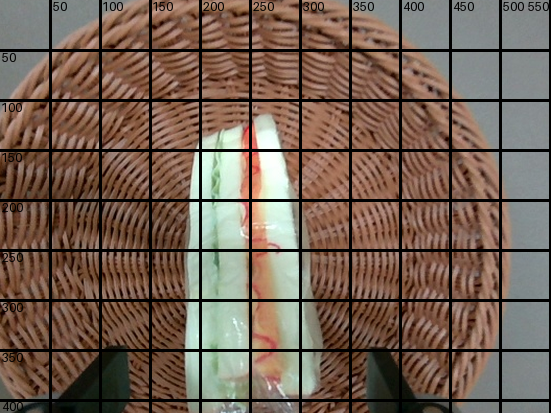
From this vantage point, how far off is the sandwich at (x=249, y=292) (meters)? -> Approximately 0.163 metres
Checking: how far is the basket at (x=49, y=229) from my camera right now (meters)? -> Approximately 0.247 metres
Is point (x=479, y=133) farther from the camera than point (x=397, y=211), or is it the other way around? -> Point (x=397, y=211)
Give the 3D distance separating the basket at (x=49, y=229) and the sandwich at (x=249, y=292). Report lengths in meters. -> Approximately 0.154 metres
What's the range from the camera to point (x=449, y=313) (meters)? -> Approximately 0.232 metres
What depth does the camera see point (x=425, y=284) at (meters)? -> Approximately 0.251 metres
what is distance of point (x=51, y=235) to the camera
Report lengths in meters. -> Approximately 0.251 metres
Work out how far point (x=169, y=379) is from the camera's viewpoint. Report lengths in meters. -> Approximately 0.268 metres
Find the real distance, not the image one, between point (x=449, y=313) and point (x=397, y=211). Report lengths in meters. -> Approximately 0.067 metres
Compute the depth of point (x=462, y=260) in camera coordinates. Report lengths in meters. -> Approximately 0.226 metres
